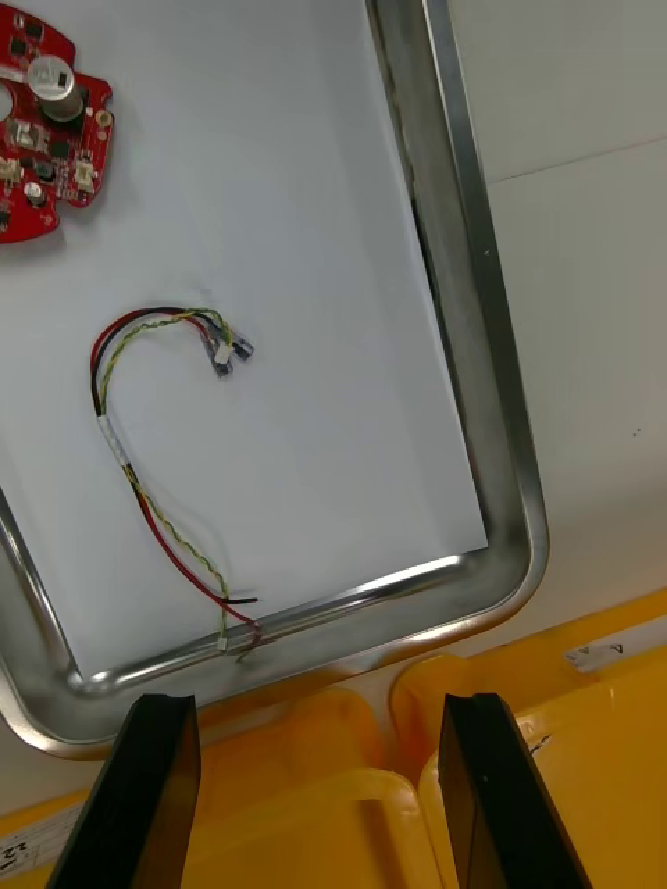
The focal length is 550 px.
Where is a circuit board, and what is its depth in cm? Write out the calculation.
Location: (45, 149)
Edges: (56, 31), (56, 227)
Span in the image = 227 - 31 = 196 px
Actual span ≈ 7.5 cm
Distance from the camera = focal length * actual span / span in the image = 550 * 7.5 / 196 = 21.0 cm
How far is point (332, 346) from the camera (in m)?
0.252
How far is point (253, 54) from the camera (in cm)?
22.2
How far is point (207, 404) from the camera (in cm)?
24.9
